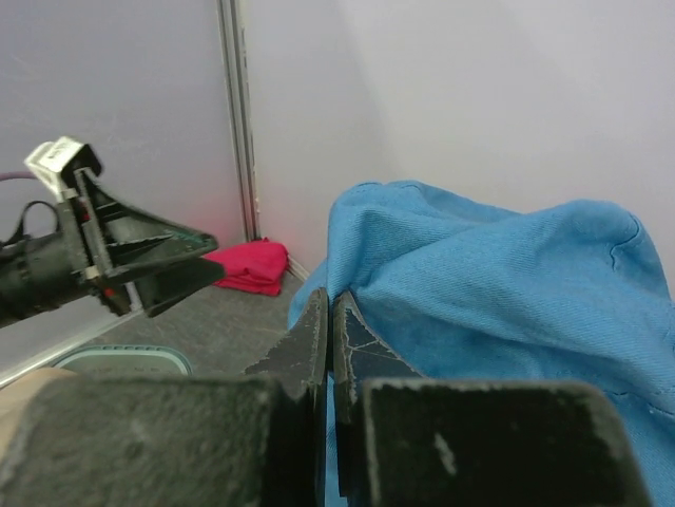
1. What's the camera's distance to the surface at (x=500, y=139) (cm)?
46.7 centimetres
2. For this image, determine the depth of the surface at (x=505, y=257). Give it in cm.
13.0 centimetres
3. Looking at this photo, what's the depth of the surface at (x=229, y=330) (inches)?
32.3 inches
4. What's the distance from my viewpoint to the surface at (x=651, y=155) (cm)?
37.1 centimetres
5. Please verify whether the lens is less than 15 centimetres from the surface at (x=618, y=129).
No
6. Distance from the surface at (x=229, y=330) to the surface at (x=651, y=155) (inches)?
28.2 inches
